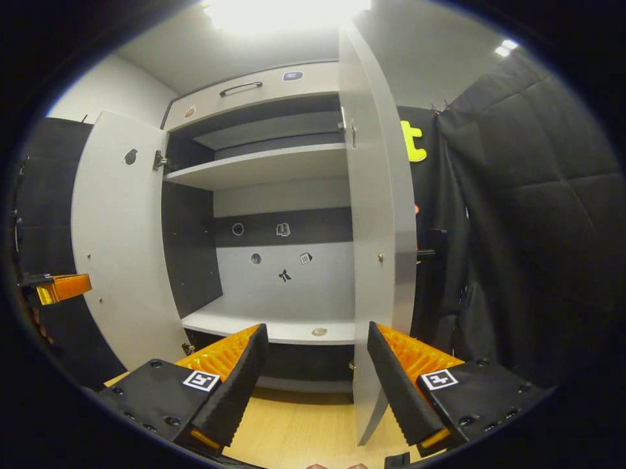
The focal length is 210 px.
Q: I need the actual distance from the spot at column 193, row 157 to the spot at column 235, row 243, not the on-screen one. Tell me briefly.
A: Approximately 0.303 metres.
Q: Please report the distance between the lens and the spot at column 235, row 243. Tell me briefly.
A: Close to 0.578 metres.
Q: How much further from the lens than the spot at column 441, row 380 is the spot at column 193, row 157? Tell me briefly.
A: Roughly 0.417 metres farther from the camera.
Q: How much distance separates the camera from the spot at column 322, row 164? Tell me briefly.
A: Roughly 0.397 metres.
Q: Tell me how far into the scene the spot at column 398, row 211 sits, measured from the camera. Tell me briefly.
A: Approximately 0.112 metres.
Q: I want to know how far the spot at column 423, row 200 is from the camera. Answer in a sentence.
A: It's 0.872 metres away.
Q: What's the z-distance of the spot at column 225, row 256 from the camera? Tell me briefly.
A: 0.583 metres from the camera.
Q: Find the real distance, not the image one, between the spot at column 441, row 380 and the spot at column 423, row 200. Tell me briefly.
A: Straight line: 0.967 metres.
